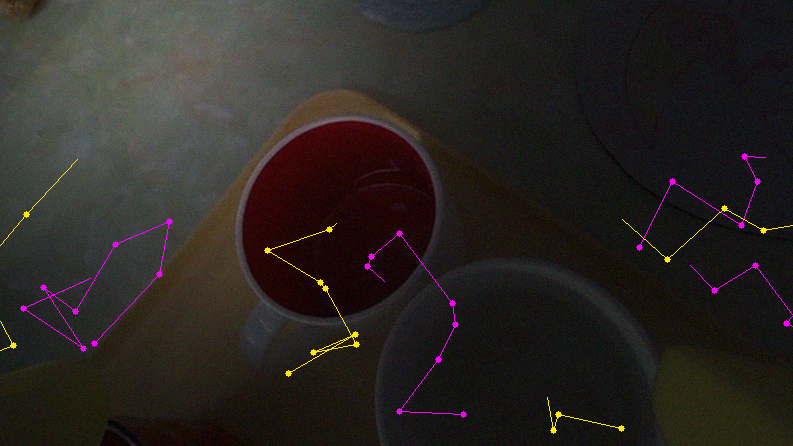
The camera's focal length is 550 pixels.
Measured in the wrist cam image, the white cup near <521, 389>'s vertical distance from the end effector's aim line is 12 centimetres down.
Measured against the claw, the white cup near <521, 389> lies right.
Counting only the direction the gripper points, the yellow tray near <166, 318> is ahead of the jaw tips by 17 centimetres.
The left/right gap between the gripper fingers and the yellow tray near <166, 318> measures 11 centimetres to the left.
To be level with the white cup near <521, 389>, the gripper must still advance 11 centimetres.
